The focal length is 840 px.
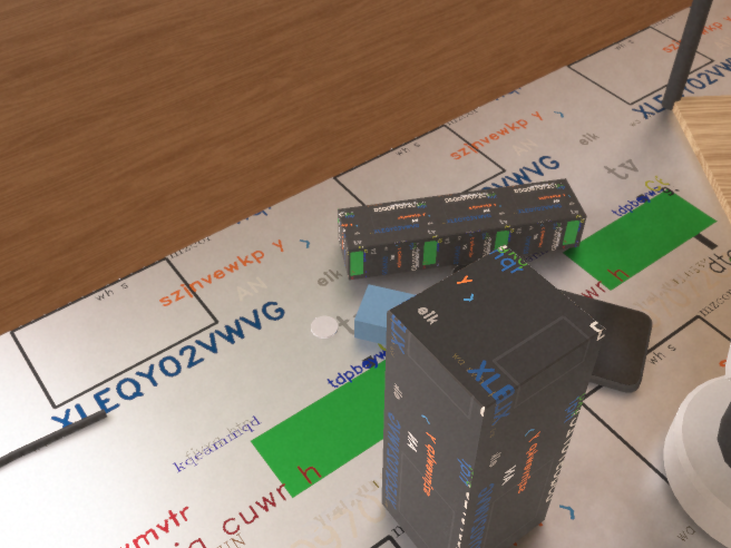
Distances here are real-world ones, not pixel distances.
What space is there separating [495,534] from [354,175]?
38.0 centimetres

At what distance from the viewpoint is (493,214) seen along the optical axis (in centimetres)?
68.7

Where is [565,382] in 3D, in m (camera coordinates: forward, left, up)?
(0.414, -0.098, -0.053)

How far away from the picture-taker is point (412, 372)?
419 mm

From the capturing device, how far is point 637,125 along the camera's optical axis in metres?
0.828

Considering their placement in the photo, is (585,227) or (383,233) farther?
(585,227)

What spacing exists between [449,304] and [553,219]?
11.70 inches

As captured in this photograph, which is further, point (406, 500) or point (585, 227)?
point (585, 227)

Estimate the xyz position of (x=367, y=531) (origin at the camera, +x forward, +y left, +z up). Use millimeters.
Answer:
(540, -1, -164)

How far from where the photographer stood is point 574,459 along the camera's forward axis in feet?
1.890

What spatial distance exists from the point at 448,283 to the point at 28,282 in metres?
0.758

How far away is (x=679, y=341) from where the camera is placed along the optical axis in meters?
0.645

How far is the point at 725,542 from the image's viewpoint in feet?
1.733

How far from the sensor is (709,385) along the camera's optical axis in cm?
57.5

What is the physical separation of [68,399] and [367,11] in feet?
2.271

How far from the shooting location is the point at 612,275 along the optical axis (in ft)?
2.268
